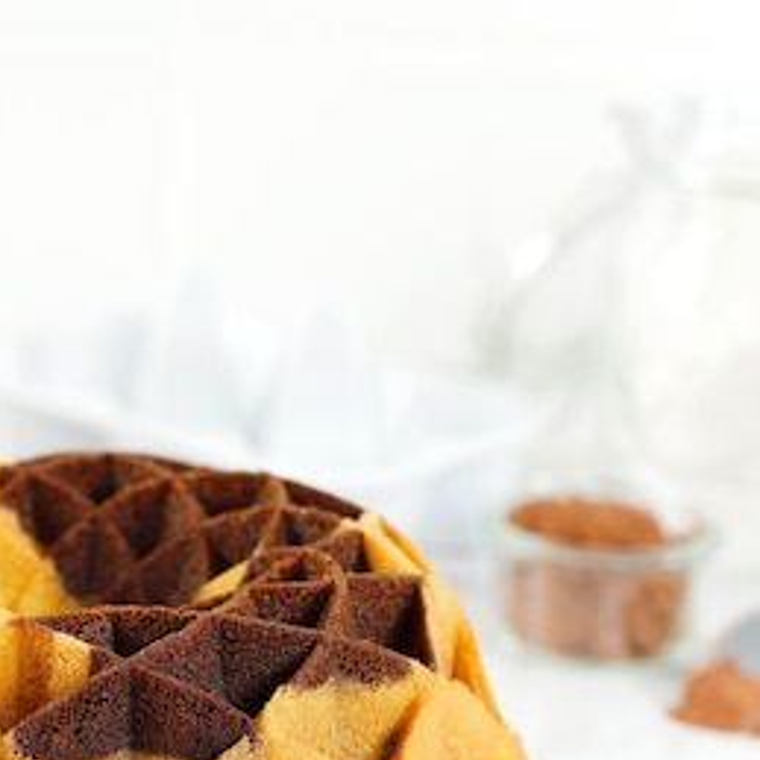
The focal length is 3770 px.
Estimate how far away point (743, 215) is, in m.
1.497
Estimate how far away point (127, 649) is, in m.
1.012
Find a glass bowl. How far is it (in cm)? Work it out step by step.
Location: (600, 576)
Opposite edges: (497, 564), (693, 588)
Size in pixels = √((693 − 497)² + (588 − 564)²) = 197 px
Real size ≈ 7.2 cm
Depth = focal length × real size / size in pixels = 3770 × 7.2 / 197 = 137.8 cm
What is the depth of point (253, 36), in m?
1.645
